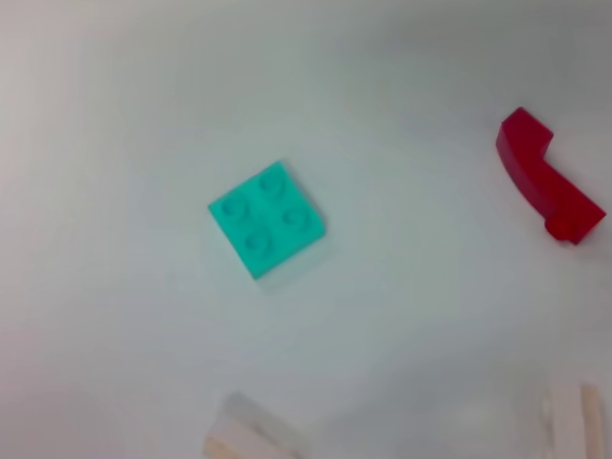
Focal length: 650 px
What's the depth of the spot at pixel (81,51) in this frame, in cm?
The camera is 27.7 cm from the spot at pixel (81,51).
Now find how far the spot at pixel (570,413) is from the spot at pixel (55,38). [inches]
It comes to 9.7 in.
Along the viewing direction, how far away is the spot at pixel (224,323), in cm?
The depth is 22.8 cm.
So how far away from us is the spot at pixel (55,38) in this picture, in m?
Close to 0.281 m.
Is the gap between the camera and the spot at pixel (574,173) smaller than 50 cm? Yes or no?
Yes.
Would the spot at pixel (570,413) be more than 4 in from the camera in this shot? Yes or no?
Yes.
